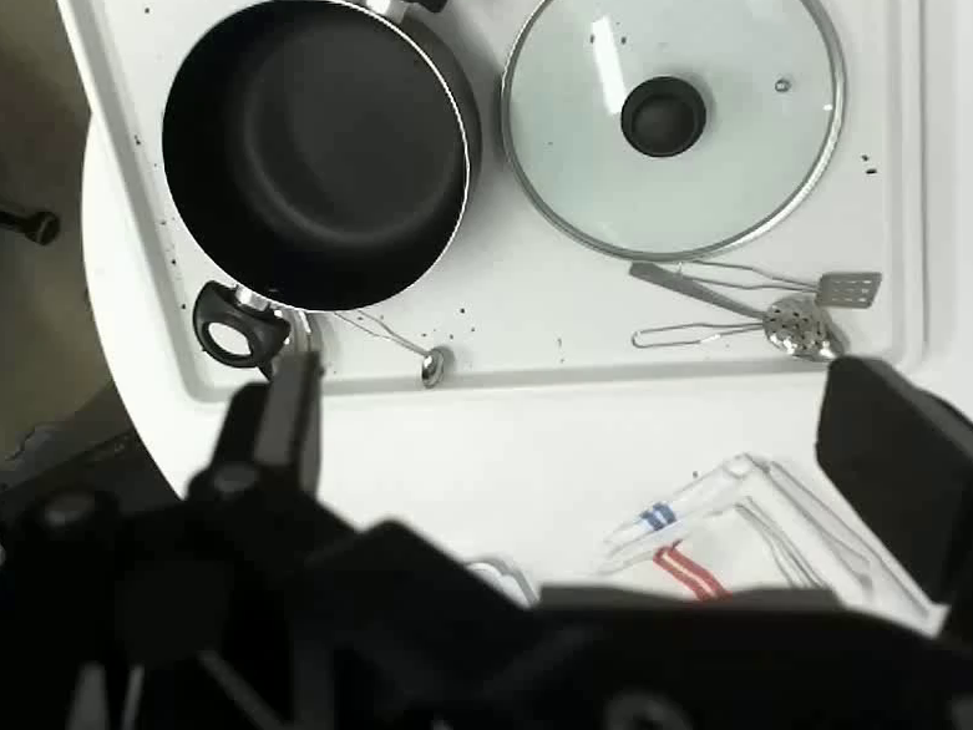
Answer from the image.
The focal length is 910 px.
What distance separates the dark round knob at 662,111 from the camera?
0.643 metres

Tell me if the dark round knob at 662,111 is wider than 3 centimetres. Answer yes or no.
Yes

